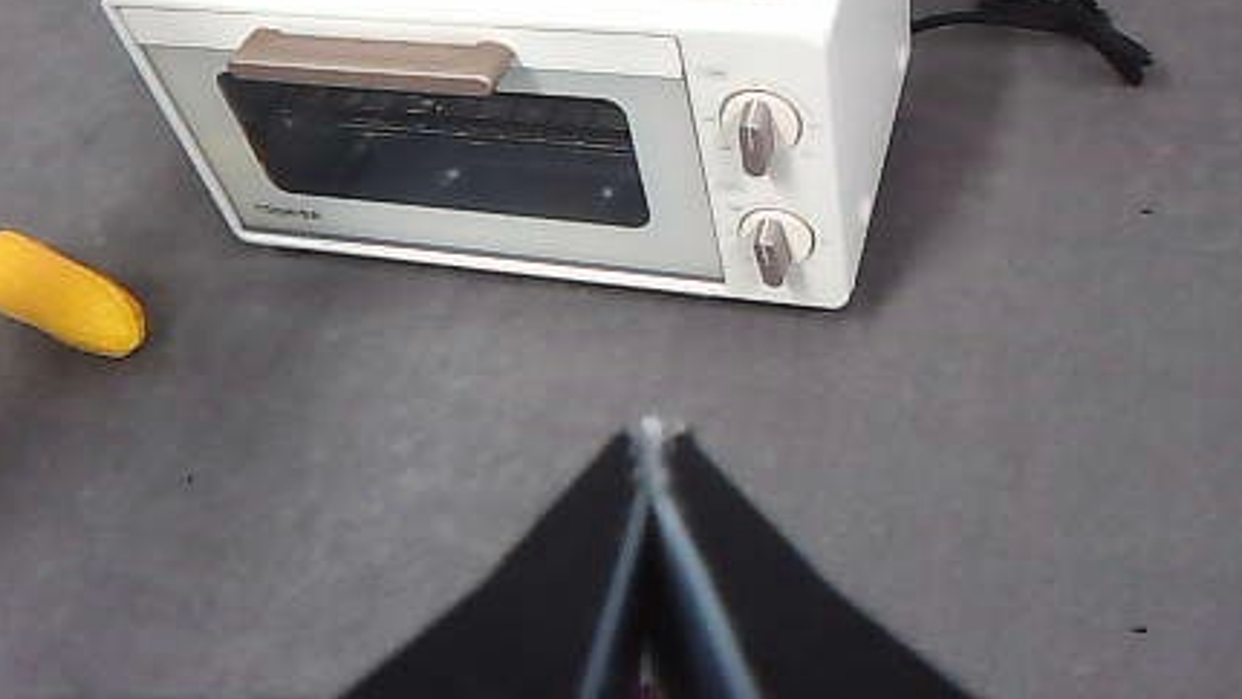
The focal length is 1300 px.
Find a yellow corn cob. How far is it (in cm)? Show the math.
Position in the image: (24, 278)
Edge pixels: (40, 326), (73, 262)
Span in pixels = √((73 - 40)² + (326 - 262)²) = 72 px
Physical span ≈ 3.9 cm
Depth = focal length × physical span / span in pixels = 1300 × 3.9 / 72 = 70.4 cm
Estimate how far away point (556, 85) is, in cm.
59.4
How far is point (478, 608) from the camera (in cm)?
9.0
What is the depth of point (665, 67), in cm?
56.6
